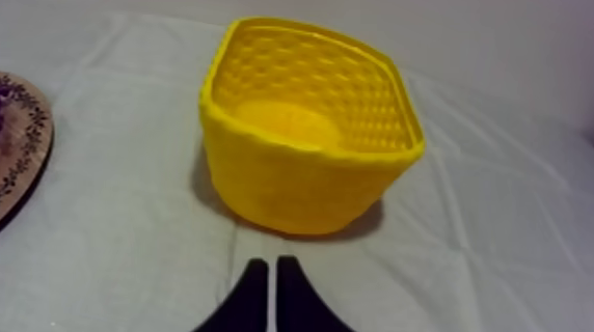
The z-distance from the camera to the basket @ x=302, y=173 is 28.2 centimetres.
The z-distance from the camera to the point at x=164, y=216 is 32.5 centimetres.
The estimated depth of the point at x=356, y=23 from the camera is 62.3 centimetres.
